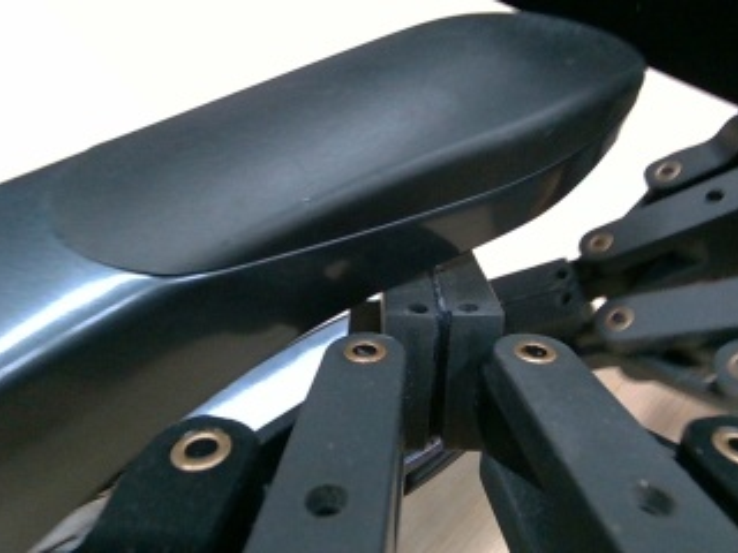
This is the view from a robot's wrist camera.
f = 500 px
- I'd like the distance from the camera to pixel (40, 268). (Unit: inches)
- 3.2 inches
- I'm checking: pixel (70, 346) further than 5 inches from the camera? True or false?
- False
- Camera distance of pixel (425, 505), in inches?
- 5.0 inches
